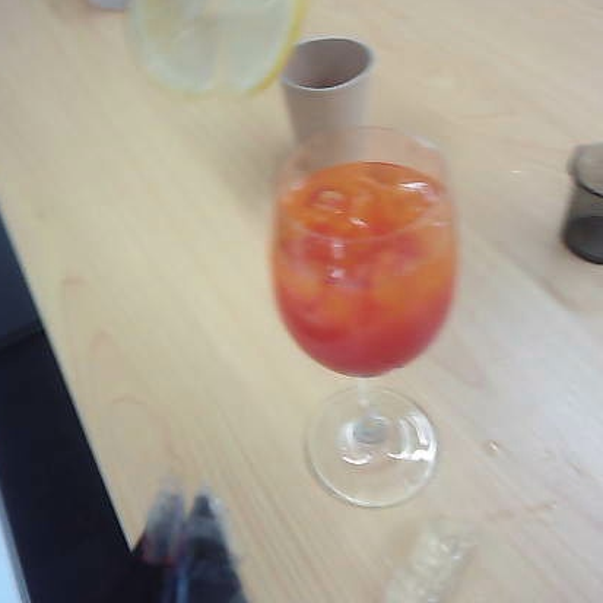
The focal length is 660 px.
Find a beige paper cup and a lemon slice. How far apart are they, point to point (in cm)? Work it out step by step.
Beige paper cup: pixel (326, 73), depth ≈ 53.9 cm
Lemon slice: pixel (216, 5), depth ≈ 20.2 cm
Gap across the image ≈ 10.0 cm
Depth gap = 53.9 - 20.2 = 33.7 cm
Distance = sqrt(gap across the image^2 + depth gap^2) = sqrt(10.0^2 + 33.7^2) = 35.2 cm
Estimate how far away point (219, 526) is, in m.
0.364
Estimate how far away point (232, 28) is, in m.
0.201
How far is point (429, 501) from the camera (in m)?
0.355
